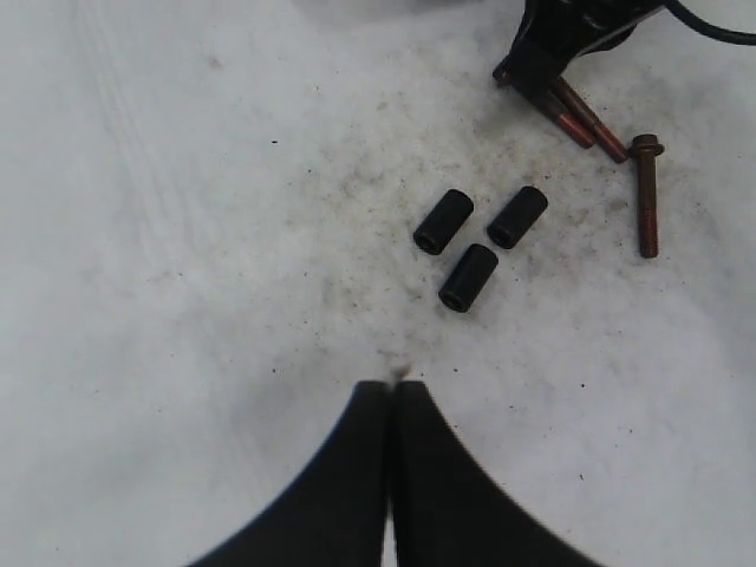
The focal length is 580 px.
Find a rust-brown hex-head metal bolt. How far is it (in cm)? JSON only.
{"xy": [646, 148], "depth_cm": 34.6}
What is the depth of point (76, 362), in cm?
25.9
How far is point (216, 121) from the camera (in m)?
0.30
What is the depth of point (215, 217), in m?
0.29
